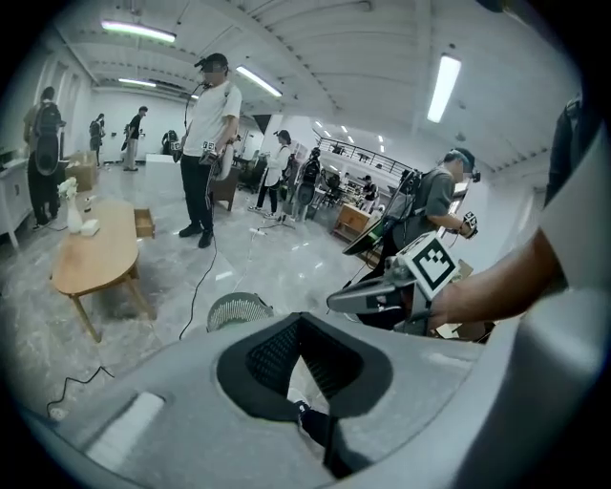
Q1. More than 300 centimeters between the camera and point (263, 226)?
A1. no

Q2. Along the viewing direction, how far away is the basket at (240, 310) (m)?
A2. The basket at (240, 310) sits about 0.825 meters away.

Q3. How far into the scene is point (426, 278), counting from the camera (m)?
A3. About 0.143 meters from the camera.

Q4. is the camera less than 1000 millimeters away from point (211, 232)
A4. no

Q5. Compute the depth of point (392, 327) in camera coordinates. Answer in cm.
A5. That's 18.4 centimeters.

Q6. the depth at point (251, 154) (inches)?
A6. Around 189.1 inches.

